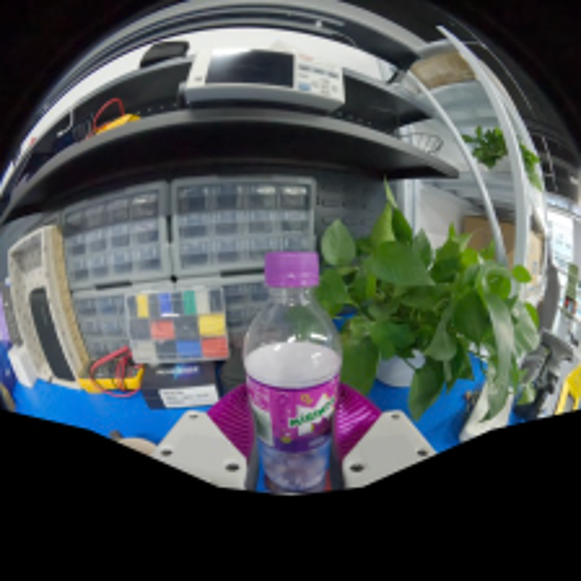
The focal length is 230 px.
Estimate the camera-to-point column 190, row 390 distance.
About 314 millimeters.
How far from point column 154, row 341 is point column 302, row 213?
About 366 millimeters.
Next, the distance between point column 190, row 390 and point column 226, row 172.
About 485 millimeters.
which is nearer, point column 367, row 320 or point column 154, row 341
Point column 367, row 320.
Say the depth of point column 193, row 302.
About 363 millimeters.
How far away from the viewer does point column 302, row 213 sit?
About 426 millimeters.
